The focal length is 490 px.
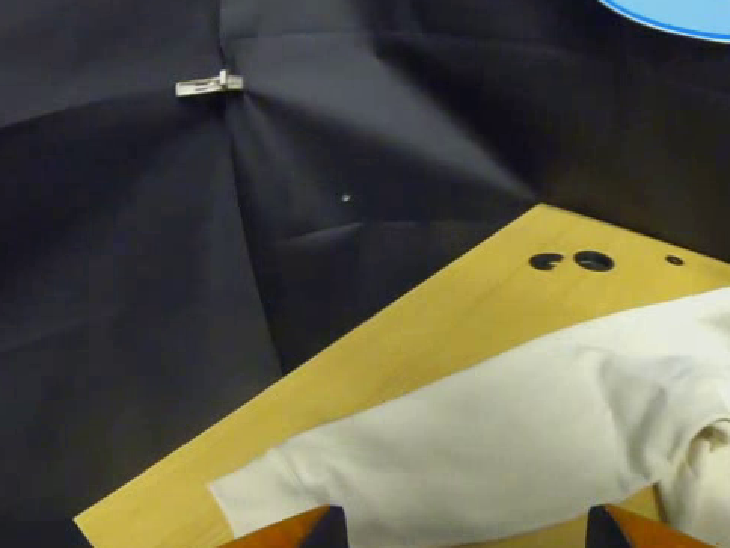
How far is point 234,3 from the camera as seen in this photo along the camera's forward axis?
587 mm

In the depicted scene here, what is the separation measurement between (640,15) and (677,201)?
0.281m

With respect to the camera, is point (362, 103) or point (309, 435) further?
point (362, 103)

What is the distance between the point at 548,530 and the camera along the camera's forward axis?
264 mm

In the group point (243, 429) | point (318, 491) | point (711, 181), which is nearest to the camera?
point (318, 491)

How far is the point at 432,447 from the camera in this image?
33.3cm

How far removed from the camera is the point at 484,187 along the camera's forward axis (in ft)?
2.317

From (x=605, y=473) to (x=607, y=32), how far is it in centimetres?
53.3

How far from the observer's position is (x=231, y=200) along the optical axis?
718 millimetres

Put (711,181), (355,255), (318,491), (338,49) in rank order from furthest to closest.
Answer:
1. (355,255)
2. (338,49)
3. (711,181)
4. (318,491)

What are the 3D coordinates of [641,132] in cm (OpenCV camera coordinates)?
(33.2, -21.0, 50.6)

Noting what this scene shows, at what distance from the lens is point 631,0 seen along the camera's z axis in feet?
1.303

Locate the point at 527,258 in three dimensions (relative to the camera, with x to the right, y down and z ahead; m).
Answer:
(0.198, -0.023, 0.570)

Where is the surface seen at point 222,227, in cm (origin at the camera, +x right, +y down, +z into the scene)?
(-22.2, -8.2, 72.3)

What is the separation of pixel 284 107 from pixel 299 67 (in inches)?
2.84

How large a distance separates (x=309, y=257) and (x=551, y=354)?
0.460 m

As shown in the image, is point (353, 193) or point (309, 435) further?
point (353, 193)

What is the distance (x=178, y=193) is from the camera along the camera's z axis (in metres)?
0.660

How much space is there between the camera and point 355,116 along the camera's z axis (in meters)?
0.678

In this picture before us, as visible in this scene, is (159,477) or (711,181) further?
(711,181)

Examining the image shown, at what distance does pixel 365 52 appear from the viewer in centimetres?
65.6

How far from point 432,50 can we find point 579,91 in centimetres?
22.6

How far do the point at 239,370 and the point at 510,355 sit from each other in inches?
21.41
